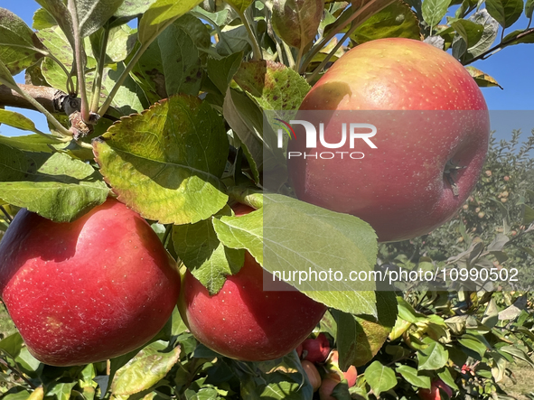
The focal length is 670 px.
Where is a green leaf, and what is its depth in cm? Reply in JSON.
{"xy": [307, 248], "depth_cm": 25.2}
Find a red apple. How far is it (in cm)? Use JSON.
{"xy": [403, 137], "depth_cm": 28.5}
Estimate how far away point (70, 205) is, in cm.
26.8
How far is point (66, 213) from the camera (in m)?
0.266
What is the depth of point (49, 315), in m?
0.286
